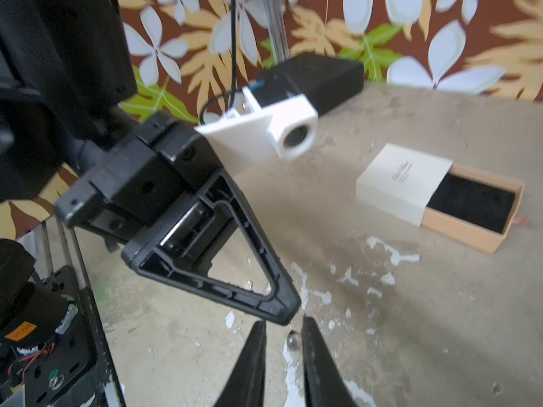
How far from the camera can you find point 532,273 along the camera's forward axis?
8.69 inches

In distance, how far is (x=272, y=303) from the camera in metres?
0.11

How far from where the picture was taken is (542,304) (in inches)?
8.01

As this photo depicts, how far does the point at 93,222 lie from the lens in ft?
0.35

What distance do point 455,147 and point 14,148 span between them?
1.645ft

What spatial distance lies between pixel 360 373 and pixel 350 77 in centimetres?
51.0

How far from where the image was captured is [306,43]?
685mm

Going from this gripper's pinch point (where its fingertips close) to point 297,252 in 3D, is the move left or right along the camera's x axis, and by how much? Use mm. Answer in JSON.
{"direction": "right", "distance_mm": 31}

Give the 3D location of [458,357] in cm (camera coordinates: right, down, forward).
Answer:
(16.8, 13.0, 19.7)

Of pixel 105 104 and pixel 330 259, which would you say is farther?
pixel 330 259

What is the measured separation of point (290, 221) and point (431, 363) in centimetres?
21.5

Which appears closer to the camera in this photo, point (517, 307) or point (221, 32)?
point (517, 307)

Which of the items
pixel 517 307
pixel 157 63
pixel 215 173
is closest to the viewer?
pixel 215 173

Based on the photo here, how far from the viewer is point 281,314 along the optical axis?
111 mm

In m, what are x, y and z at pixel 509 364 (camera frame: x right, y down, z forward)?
(0.204, 0.129, 0.185)

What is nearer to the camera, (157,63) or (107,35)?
(107,35)

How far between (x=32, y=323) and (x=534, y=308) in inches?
21.31

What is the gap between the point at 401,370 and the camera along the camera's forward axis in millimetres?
203

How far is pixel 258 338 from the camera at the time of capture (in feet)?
0.27

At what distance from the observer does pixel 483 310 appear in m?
0.21

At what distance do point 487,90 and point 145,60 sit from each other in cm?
74.3

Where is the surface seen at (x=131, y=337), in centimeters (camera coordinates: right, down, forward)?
(-17.6, 15.8, 29.8)

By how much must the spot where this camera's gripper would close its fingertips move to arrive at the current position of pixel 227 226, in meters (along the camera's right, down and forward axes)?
(-0.031, -0.038, 0.043)

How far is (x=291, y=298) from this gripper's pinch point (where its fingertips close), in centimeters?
2.0

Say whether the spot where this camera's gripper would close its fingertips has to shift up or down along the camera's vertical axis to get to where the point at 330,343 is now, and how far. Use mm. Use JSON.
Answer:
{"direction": "down", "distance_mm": 84}

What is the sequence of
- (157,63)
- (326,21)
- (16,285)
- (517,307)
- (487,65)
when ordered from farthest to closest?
1. (326,21)
2. (157,63)
3. (487,65)
4. (16,285)
5. (517,307)

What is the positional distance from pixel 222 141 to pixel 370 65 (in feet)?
2.01
